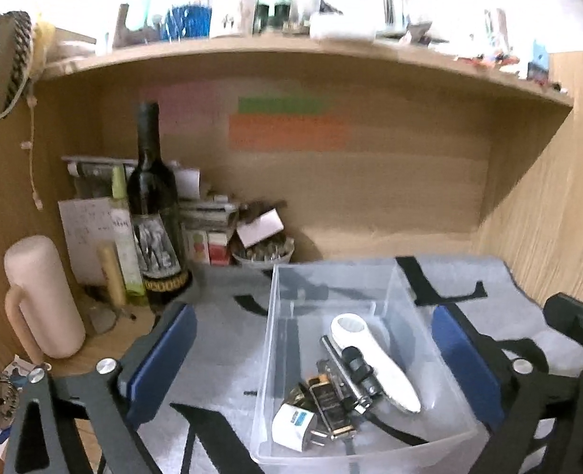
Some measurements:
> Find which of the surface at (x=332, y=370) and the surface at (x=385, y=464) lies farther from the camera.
surface at (x=332, y=370)
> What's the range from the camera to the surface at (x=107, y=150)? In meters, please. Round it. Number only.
0.47
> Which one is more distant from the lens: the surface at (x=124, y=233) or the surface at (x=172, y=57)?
surface at (x=124, y=233)
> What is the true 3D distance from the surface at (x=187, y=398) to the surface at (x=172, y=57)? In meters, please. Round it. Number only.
0.36
